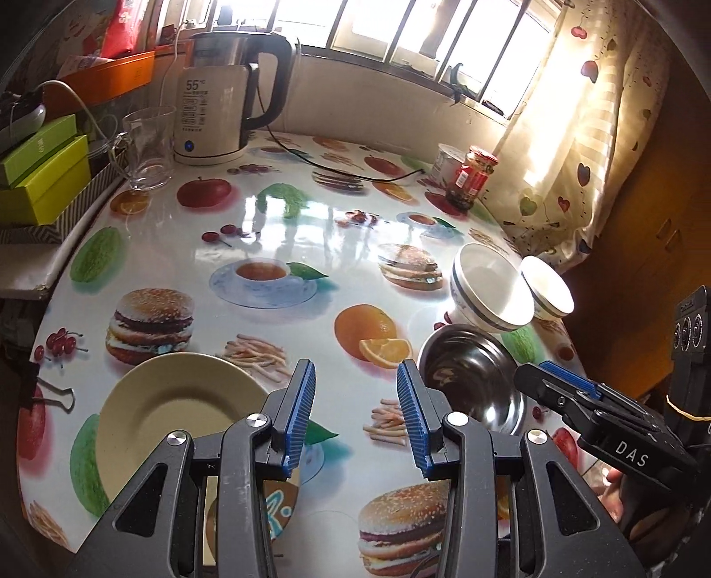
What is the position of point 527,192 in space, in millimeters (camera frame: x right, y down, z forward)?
(448, -272, 560)

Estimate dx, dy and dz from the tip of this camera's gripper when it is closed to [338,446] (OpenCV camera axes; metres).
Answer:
(-0.011, 0.081, 0.061)

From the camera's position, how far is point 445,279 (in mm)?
355

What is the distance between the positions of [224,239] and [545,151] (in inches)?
28.14

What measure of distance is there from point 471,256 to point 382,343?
0.142 metres

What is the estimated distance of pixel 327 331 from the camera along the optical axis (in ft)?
0.835

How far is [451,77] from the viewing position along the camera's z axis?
20.79 inches

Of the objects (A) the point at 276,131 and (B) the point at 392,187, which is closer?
(B) the point at 392,187

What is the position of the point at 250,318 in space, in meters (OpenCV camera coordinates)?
(-0.094, 0.018, 0.238)

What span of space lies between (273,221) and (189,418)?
0.832ft

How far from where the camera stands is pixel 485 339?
25.4 cm

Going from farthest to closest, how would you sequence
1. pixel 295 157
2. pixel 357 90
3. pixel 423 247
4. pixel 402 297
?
1. pixel 357 90
2. pixel 295 157
3. pixel 423 247
4. pixel 402 297

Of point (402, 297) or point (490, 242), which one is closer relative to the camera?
point (402, 297)

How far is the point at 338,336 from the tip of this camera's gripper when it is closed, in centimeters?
12.4

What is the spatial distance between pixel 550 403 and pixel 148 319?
1.053 ft

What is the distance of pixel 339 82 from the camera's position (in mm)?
480

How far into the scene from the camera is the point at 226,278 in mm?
256

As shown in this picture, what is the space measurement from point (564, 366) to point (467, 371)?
0.224m

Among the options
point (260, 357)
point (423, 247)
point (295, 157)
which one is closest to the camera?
point (260, 357)

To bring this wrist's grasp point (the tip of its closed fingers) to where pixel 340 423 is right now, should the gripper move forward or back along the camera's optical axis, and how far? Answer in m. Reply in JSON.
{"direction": "forward", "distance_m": 0.073}

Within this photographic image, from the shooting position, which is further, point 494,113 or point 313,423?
point 494,113

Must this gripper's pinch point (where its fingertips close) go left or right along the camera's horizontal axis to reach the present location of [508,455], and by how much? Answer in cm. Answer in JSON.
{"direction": "right", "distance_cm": 4.4}

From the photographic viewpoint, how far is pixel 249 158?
0.418 metres

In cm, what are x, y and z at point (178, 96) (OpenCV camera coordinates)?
(-27.7, -32.0, 27.5)

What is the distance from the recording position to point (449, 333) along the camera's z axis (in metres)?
0.243

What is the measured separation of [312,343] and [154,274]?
0.183 metres

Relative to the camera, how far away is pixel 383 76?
0.480m
